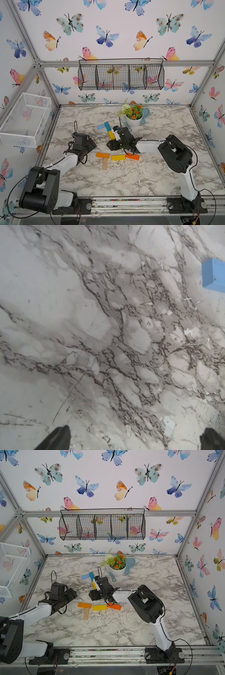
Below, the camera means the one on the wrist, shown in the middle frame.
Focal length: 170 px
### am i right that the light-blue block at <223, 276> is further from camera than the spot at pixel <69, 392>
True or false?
true

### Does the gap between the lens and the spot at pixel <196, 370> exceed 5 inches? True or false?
true

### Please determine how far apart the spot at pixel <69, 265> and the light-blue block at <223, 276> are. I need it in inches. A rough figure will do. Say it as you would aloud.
seven inches

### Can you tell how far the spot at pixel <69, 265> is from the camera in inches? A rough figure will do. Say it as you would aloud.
six inches

